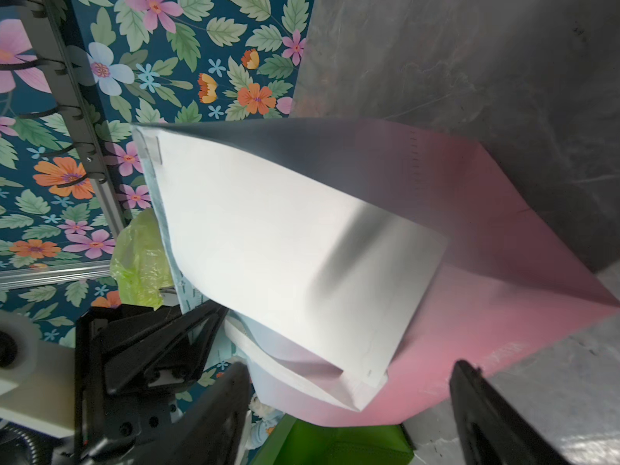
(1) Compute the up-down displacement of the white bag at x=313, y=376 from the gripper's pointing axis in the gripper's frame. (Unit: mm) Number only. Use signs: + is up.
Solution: -66
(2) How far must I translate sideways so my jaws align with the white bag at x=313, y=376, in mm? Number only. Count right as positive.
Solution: -19
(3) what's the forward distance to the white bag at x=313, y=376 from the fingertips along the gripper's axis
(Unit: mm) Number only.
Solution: 46
